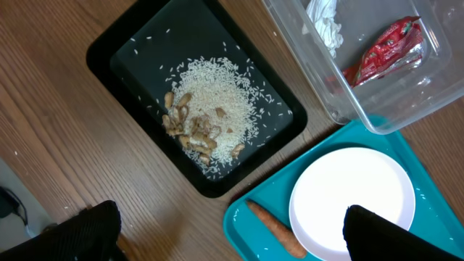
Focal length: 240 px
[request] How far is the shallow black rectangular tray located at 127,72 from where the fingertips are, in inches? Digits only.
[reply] 12.7
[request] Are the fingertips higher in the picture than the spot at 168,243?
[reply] yes
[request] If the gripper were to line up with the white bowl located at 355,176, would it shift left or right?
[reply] right
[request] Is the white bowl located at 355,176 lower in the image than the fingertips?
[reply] no
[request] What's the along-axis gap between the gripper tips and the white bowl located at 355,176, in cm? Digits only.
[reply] 21.8
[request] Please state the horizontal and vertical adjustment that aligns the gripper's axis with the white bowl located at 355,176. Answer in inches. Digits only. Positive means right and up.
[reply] (7.3, -5.7)
